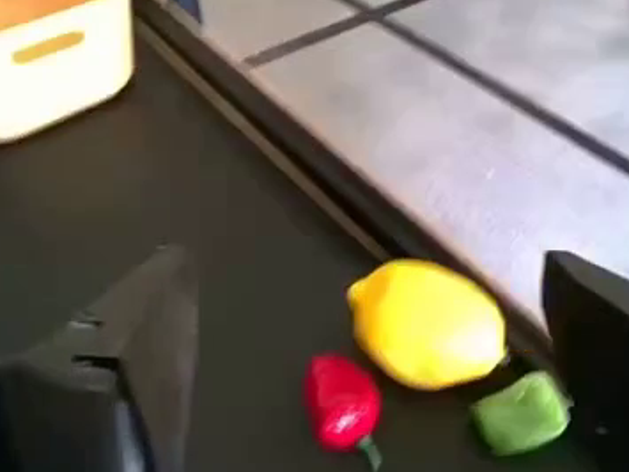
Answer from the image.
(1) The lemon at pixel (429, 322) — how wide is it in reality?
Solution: 6.3 centimetres
